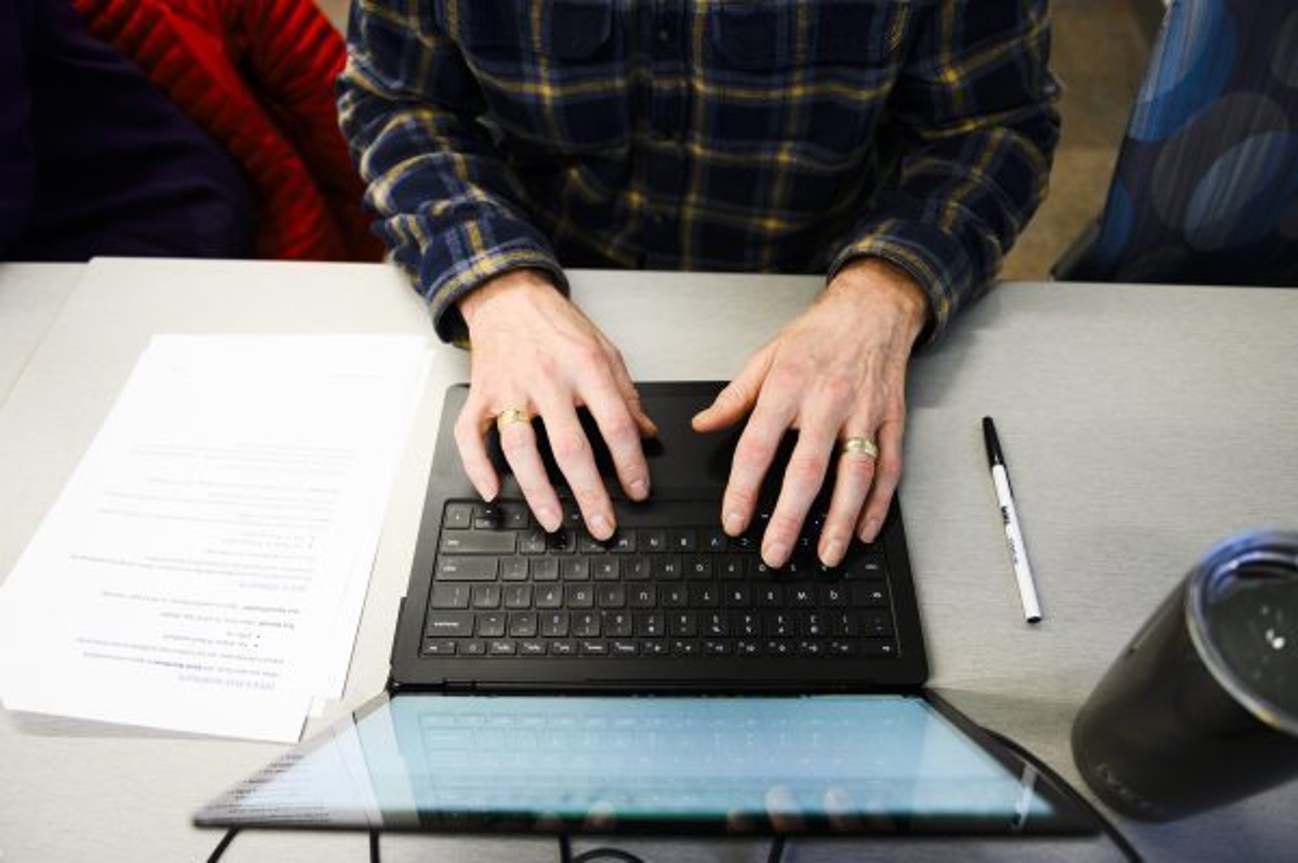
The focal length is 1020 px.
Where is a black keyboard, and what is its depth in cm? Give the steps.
Pixel: (647, 591)
Opposite edges: (435, 578), (890, 604)
Apparent size = sqrt((890 - 435)^2 + (604 - 578)^2) = 456 px
Actual size: about 24.3 cm
Depth = focal length * actual size / apparent size = 1020 * 24.3 / 456 = 54.4 cm
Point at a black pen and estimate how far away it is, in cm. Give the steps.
Pixel: (1011, 522)
Opposite edges: (985, 418), (1035, 621)
Apparent size = sqrt((1035 - 985)^2 + (621 - 418)^2) = 209 px
Actual size: about 12.1 cm
Depth = focal length * actual size / apparent size = 1020 * 12.1 / 209 = 59.1 cm
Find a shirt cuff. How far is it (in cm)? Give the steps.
Pixel: (474, 277)
Opposite edges: (429, 308), (548, 251)
Apparent size = sqrt((548 - 429)^2 + (308 - 251)^2) = 132 px
Actual size: about 8.5 cm
Depth = focal length * actual size / apparent size = 1020 * 8.5 / 132 = 65.7 cm
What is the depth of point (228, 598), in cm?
56.0
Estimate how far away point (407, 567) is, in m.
0.569
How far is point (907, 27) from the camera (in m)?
0.659
